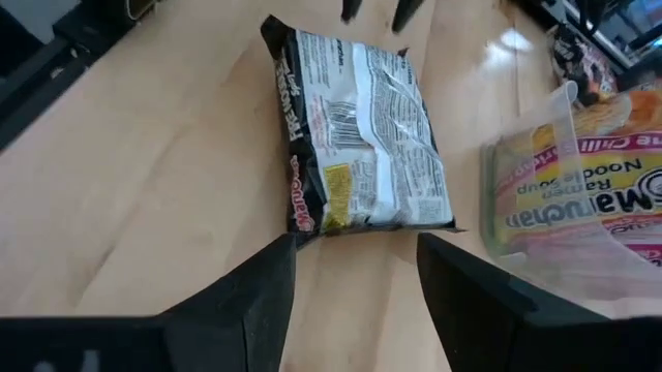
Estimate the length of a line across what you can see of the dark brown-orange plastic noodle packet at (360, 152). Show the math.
Physical size: about 11.1 cm
Edges: (346, 42), (371, 229)
Size in the image = sqrt((371 - 346)^2 + (229 - 42)^2) = 189 px
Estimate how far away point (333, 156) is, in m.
0.173
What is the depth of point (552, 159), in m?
0.230
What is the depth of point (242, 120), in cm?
19.7
